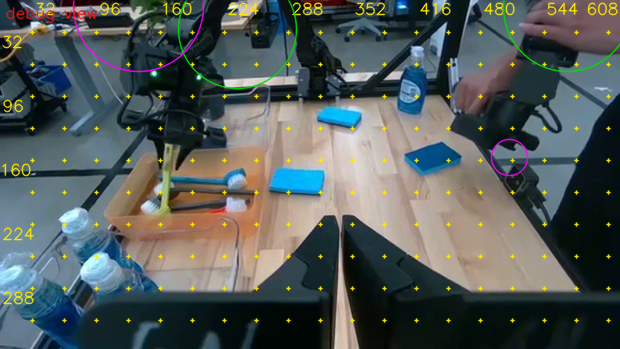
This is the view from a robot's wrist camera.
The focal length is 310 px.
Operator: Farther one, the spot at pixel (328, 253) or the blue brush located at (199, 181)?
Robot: The blue brush located at (199, 181)
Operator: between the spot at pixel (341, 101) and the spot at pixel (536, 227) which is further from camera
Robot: The spot at pixel (341, 101)
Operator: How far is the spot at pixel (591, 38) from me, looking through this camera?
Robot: 424 mm
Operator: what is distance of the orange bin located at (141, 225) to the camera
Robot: 523 mm
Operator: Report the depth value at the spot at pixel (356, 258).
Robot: 82 mm
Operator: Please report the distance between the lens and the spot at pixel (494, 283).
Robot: 458 mm
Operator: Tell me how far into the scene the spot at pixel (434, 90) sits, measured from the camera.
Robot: 930 mm
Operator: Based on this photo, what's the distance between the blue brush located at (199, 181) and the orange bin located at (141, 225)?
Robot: 147 mm
